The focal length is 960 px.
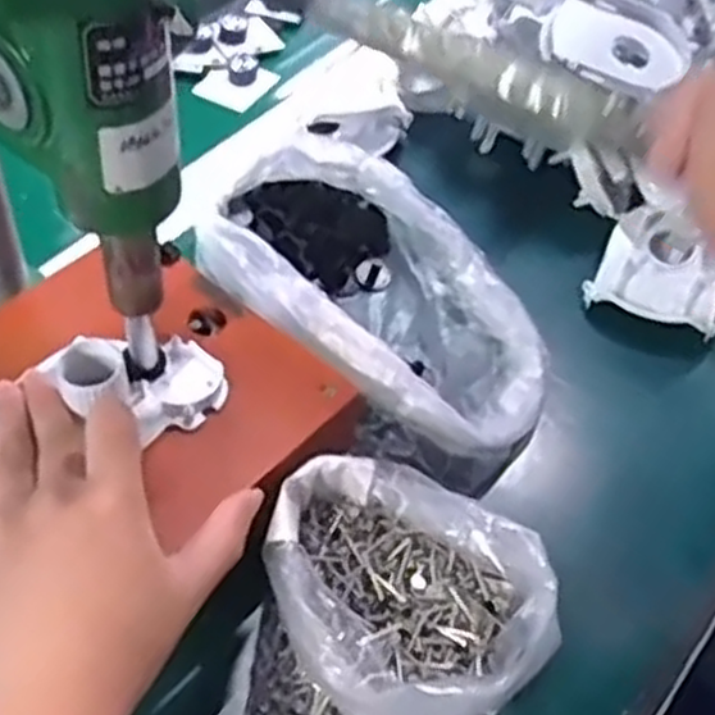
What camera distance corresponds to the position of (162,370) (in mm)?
406

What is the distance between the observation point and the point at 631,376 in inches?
20.50

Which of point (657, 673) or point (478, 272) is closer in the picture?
point (657, 673)

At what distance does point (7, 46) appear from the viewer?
0.278m

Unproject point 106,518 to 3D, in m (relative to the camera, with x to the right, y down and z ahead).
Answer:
(-0.086, 0.055, 0.326)

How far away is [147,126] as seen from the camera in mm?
300

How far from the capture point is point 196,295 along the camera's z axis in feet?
1.441

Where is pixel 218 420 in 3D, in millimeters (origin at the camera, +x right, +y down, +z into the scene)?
(-58, 27, 398)

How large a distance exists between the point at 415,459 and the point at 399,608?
82 millimetres

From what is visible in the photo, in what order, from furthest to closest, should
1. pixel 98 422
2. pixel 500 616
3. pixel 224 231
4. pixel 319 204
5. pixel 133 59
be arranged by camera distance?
pixel 319 204 > pixel 224 231 > pixel 500 616 > pixel 98 422 > pixel 133 59

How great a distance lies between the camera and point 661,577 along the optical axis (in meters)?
0.457

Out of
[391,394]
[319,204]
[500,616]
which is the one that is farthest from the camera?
[319,204]

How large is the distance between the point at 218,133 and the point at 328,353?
0.263m

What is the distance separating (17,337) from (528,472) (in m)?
0.253

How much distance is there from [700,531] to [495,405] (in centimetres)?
11.1

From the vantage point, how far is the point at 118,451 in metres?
0.342

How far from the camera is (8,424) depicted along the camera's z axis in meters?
0.371

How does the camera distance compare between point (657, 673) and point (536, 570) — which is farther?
point (657, 673)

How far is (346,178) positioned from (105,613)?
316 mm

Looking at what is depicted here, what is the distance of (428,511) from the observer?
397 mm

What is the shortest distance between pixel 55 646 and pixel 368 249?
1.022 ft

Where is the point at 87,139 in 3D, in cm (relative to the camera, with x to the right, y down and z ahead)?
(-8.5, -6.9, 29.6)

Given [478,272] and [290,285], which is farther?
[478,272]
